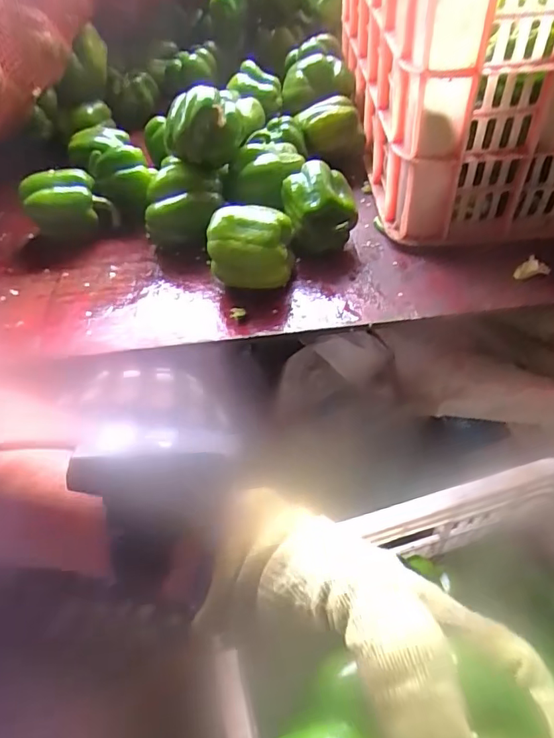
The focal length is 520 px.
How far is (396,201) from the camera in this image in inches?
21.89

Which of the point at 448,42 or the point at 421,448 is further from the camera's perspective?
the point at 421,448

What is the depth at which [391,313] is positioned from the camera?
0.508 meters

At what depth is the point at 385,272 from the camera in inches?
21.58

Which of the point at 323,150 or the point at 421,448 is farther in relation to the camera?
the point at 421,448

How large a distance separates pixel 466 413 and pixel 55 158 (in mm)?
621

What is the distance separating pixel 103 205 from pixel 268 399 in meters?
0.325

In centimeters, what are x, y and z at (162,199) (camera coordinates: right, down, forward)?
(-12.3, -18.2, 56.1)

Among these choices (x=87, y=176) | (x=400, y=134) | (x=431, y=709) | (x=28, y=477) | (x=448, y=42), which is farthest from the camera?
(x=87, y=176)

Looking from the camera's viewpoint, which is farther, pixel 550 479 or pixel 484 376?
pixel 484 376

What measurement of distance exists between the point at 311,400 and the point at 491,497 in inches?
11.98

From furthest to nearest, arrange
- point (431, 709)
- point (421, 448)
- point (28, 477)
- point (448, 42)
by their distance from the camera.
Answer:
point (421, 448), point (448, 42), point (28, 477), point (431, 709)

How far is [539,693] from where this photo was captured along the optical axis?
0.216 m

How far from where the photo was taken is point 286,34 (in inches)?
32.99

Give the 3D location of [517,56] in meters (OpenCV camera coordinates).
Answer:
(0.199, -0.259, 0.432)

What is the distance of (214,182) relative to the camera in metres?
0.588

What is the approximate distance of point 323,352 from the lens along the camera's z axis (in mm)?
660

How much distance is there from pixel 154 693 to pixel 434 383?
0.463 meters

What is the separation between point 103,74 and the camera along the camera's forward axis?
2.838ft

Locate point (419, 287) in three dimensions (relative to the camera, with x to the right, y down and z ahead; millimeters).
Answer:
(144, -82, 526)

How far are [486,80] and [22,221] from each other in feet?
1.672

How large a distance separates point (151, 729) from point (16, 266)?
559 mm

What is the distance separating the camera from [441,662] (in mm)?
179
